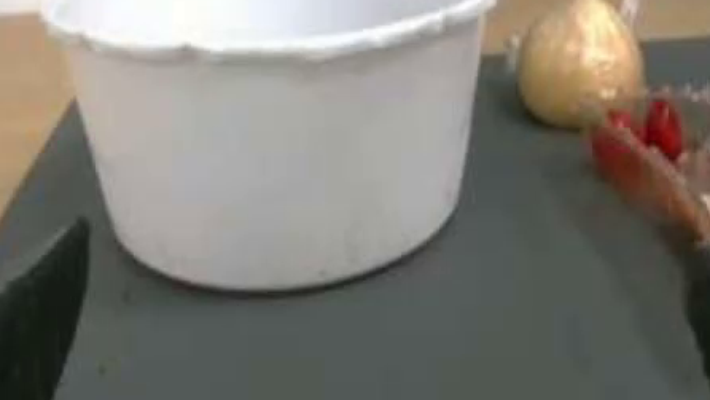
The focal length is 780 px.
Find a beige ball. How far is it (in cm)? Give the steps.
Pixel: (581, 58)
Opposite edges: (521, 92), (634, 35)
Apparent size = √((634 - 521)² + (92 - 35)²) = 127 px
Actual size ≈ 7.3 cm
Depth = focal length · actual size / apparent size = 780 · 7.3 / 127 = 44.8 cm
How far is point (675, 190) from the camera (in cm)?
34.4
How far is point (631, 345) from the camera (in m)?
0.310
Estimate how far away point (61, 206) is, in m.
0.438
